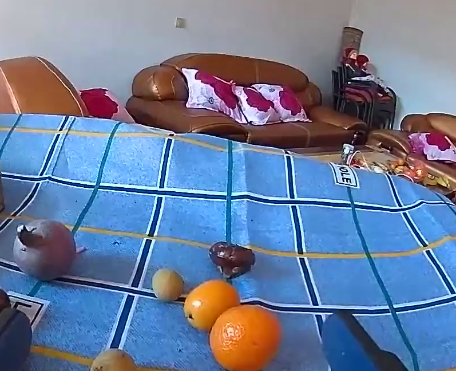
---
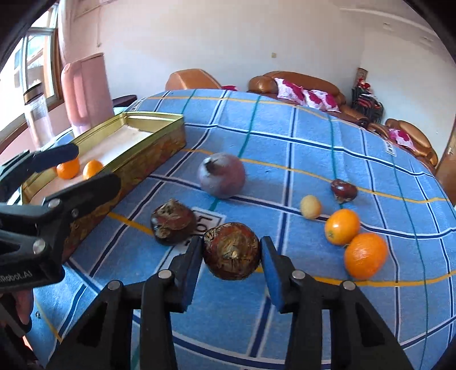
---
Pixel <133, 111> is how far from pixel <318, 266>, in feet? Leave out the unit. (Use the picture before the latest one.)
8
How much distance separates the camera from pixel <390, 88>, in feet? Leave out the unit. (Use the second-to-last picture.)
12
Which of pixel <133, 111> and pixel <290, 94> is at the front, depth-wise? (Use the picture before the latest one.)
pixel <133, 111>
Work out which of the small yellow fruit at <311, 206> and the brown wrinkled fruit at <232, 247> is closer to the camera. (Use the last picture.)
brown wrinkled fruit
